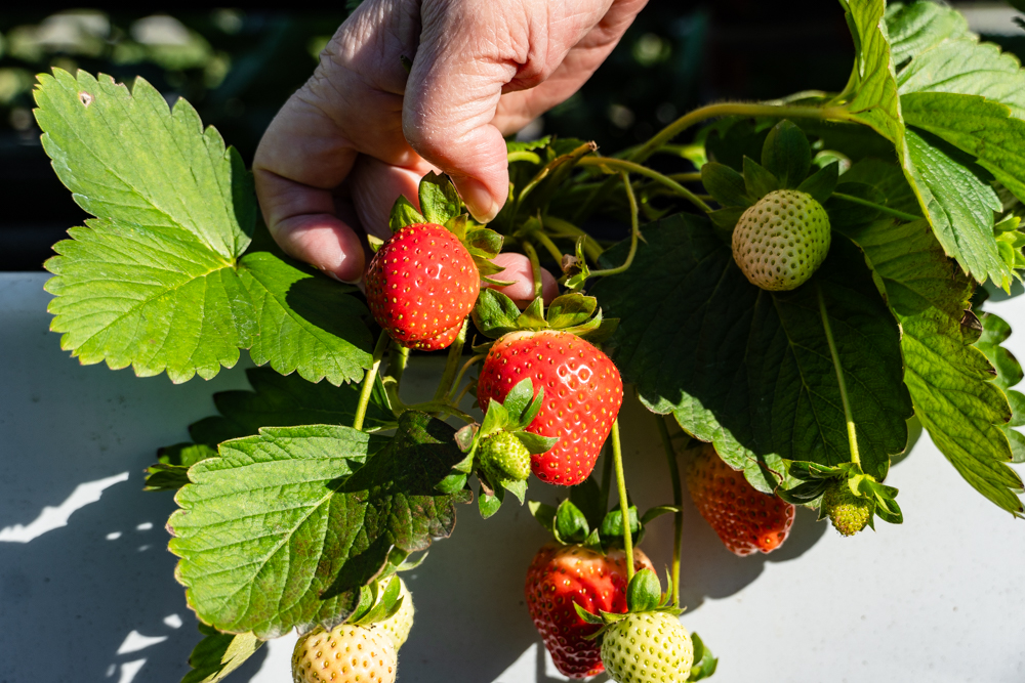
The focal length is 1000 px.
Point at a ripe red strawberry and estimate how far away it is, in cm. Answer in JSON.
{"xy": [565, 397], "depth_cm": 19.9}
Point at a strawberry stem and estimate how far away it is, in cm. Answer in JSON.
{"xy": [674, 503], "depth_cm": 24.5}
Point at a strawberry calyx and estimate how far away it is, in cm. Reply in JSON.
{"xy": [592, 519], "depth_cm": 23.6}
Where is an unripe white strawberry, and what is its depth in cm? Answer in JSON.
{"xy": [781, 240], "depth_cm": 21.3}
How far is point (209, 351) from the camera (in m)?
0.212
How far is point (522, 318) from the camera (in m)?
0.213
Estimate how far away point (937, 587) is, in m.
0.252
